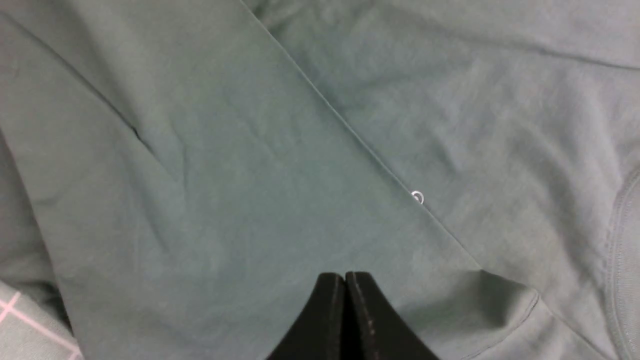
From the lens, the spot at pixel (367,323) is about 9 centimetres away.
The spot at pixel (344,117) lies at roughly 28 centimetres from the camera.
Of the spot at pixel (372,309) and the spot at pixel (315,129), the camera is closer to the spot at pixel (372,309).
